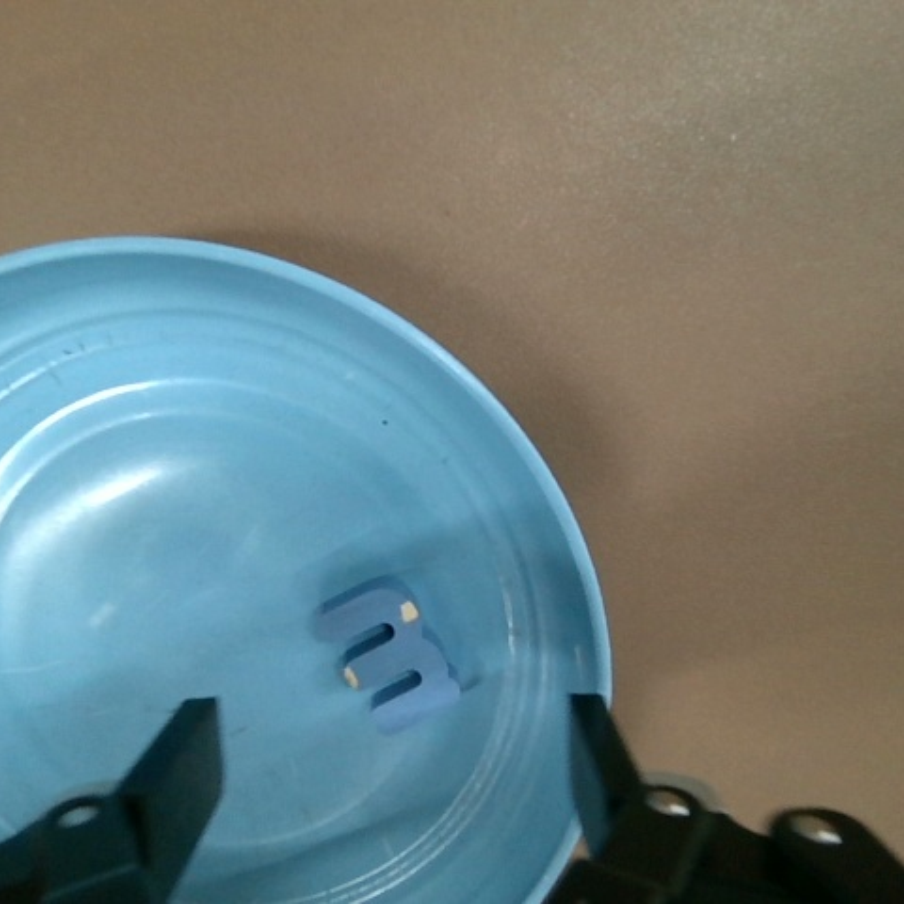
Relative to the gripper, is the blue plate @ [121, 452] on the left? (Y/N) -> Y
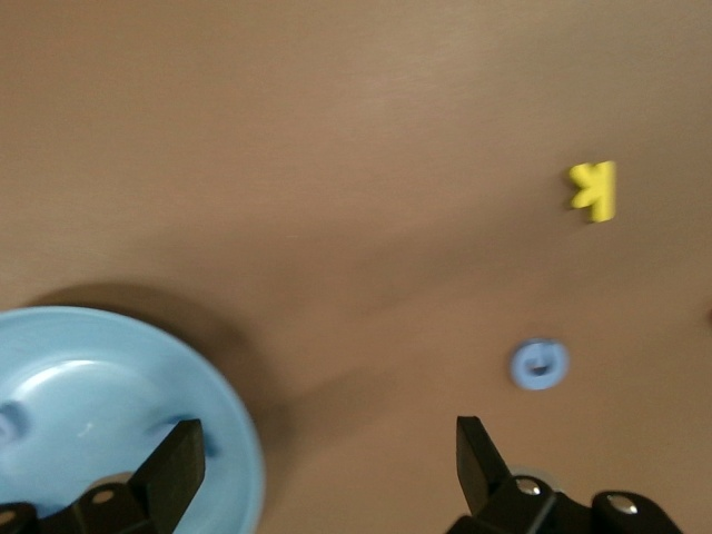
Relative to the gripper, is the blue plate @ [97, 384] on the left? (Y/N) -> Y
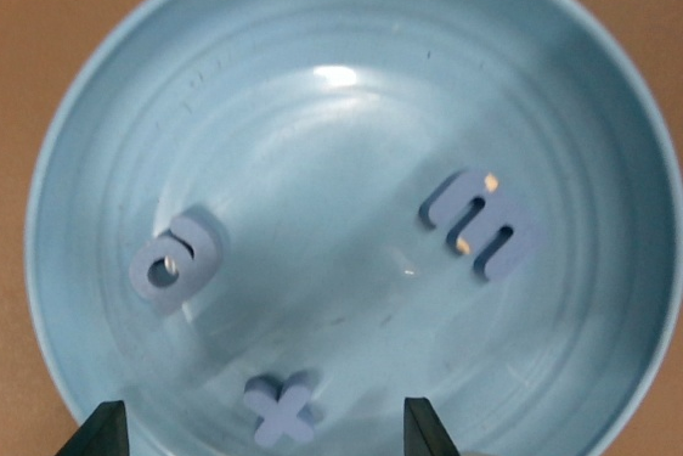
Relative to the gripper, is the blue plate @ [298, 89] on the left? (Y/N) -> N
